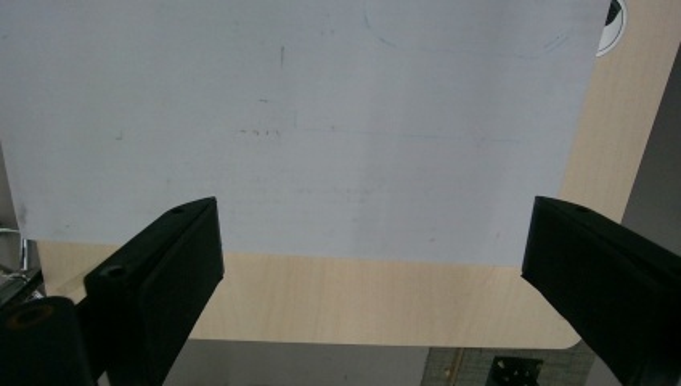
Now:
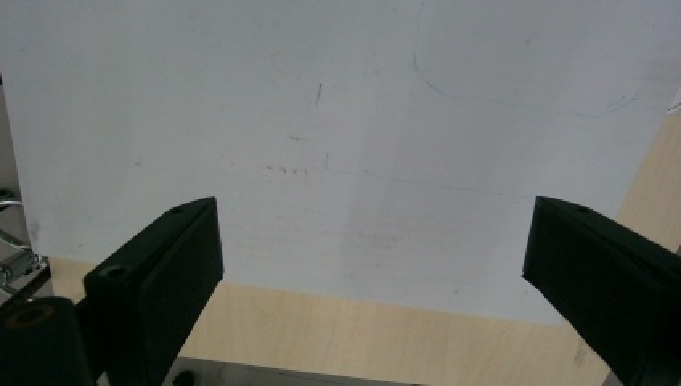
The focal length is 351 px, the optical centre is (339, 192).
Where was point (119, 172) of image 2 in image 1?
[101, 148]
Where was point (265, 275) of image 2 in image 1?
[249, 240]
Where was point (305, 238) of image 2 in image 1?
[283, 199]
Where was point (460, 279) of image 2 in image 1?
[434, 227]
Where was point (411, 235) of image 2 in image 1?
[383, 186]
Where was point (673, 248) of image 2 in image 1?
[629, 182]
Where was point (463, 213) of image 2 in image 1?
[428, 160]
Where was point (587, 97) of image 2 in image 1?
[525, 39]
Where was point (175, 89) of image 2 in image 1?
[149, 62]
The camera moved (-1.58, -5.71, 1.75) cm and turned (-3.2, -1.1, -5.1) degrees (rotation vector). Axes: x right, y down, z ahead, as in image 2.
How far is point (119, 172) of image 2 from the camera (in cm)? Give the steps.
Match in image 1: (101, 148)
Lens distortion: small
With the camera's turn undone = (101, 148) rotated by (3.2, 1.1, 5.1) degrees = (114, 108)
Disparity in y = 108 - 172 = -64 px
Pixels from centre = 108 - 192 = -84 px
Depth = (focal length × move down - pixels from centre × move ahead) / disparity = (351 × (-5.71) - (-84) × 1.75) / (-64) = (-2004.21 - (-147)) / (-64) = -1857.21 / (-64) = 29.0 cm
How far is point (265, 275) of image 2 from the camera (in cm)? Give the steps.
Match in image 1: (249, 240)
Lens distortion: small
With the camera's turn undone = (249, 240) rotated by (3.2, 1.1, 5.1) degrees = (254, 212)
Disparity in y = 212 - 275 = -63 px
Pixels from centre = 212 - 192 = 20 px
Depth = (focal length × move down - pixels from centre × move ahead) / disparity = (351 × (-5.71) - 20 × 1.75) / (-63) = (-2004.21 - 35) / (-63) = -2039.21 / (-63) = 32.4 cm
